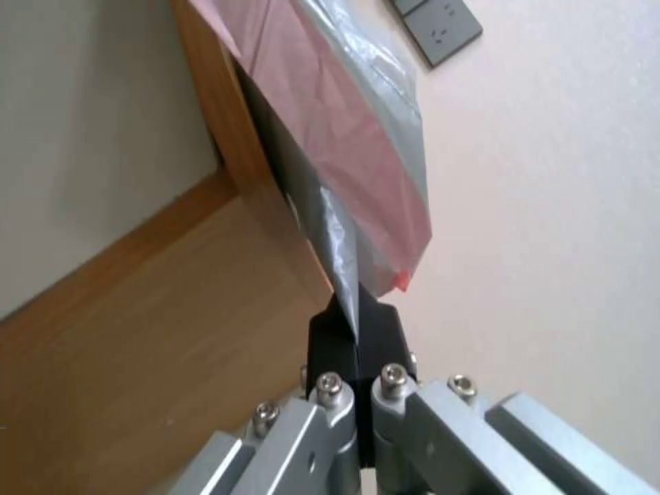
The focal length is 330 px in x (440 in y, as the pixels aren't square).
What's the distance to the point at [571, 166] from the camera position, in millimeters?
422 mm
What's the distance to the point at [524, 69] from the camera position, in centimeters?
46.8 cm
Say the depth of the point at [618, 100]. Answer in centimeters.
43.2 cm
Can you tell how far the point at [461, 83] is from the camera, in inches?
18.8 in
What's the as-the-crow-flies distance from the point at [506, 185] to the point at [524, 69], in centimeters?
14.1 cm
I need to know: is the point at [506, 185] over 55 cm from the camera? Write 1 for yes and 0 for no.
0
